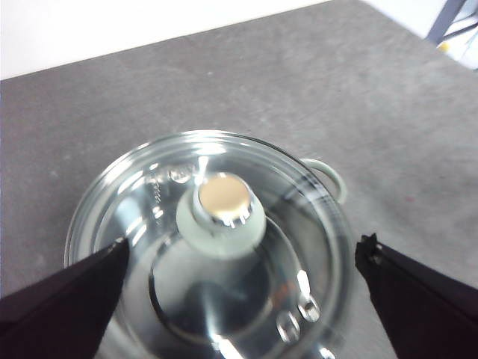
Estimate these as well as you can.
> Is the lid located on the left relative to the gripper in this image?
No
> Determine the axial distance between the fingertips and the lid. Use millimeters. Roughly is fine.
202
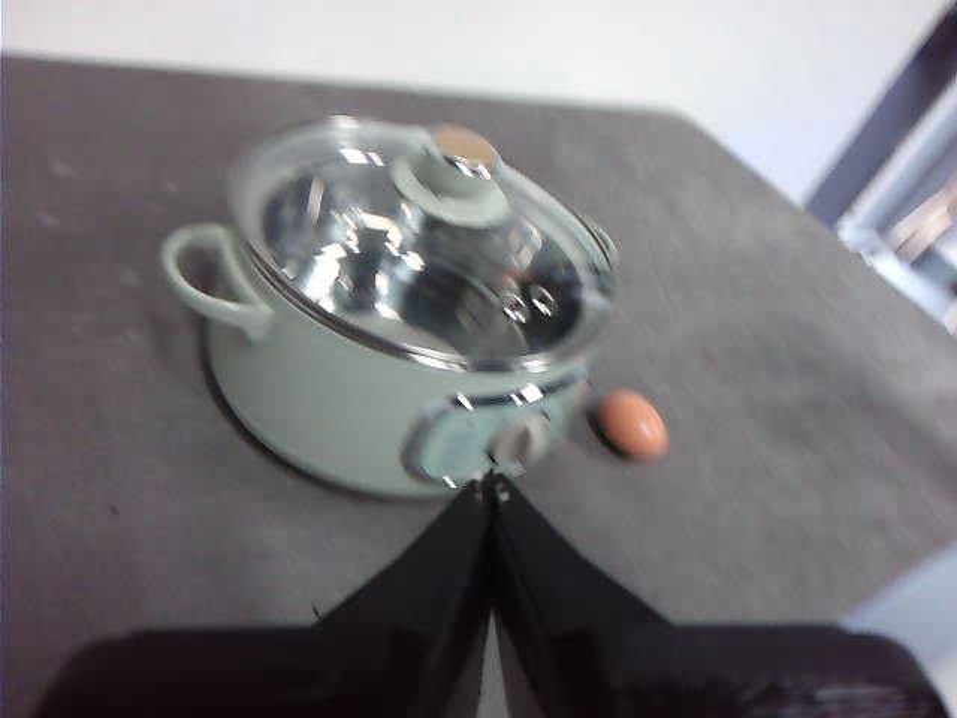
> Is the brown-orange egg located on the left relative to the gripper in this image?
No
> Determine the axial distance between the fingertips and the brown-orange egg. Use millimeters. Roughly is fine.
355
